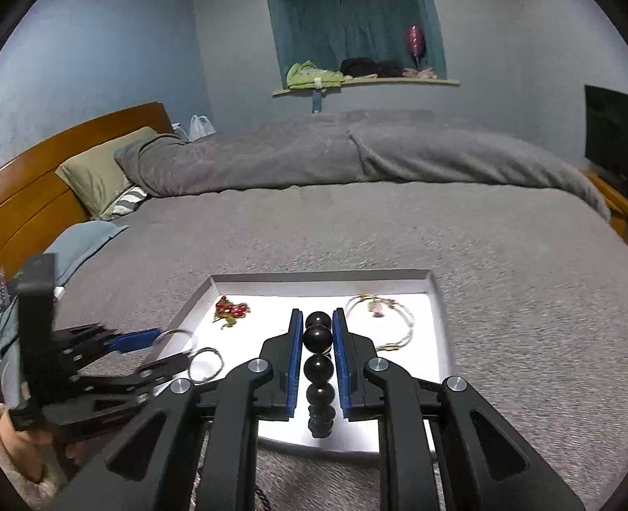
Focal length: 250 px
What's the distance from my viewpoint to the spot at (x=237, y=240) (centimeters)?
About 47.8 centimeters
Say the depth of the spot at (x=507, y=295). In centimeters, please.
About 23.7 centimeters
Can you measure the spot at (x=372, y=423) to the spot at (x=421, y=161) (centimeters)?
About 57.9 centimeters
